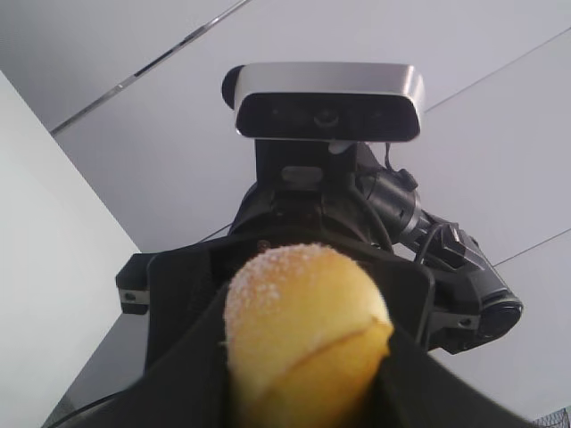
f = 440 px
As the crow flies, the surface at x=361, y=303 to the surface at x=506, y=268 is 44.1 in.
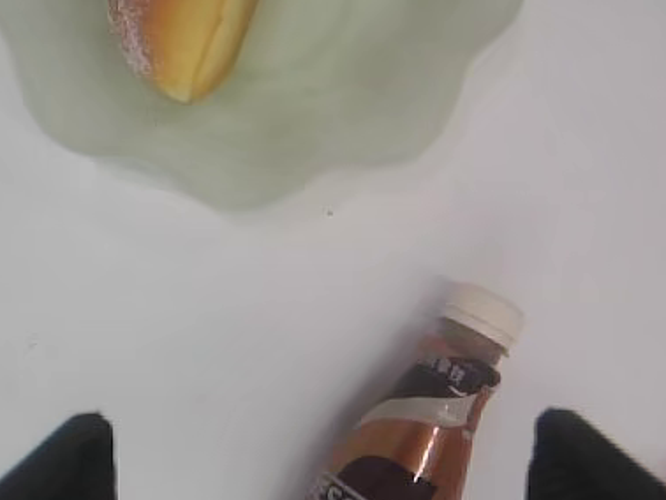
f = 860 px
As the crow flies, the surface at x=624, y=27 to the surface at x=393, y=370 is 7.5 in.
